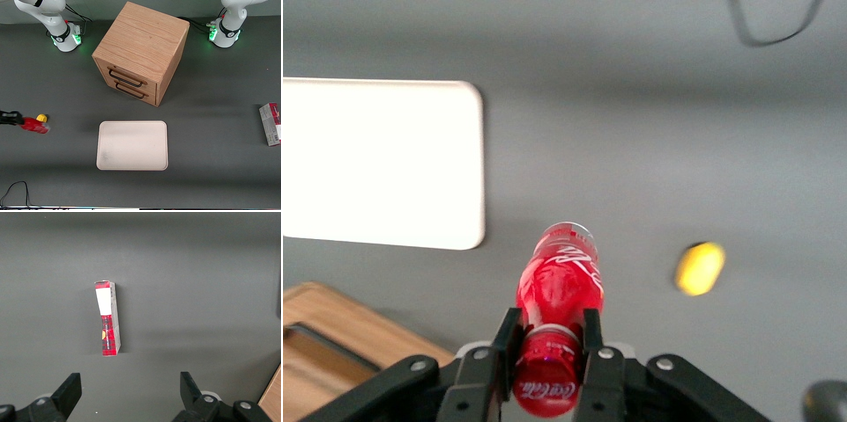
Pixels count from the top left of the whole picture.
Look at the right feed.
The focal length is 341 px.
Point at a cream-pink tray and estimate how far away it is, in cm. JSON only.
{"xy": [381, 163], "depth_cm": 53.9}
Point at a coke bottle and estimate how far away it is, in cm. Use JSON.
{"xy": [558, 282], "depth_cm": 16.4}
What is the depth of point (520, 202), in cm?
53.5
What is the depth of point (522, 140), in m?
0.513
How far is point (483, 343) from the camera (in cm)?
11.8
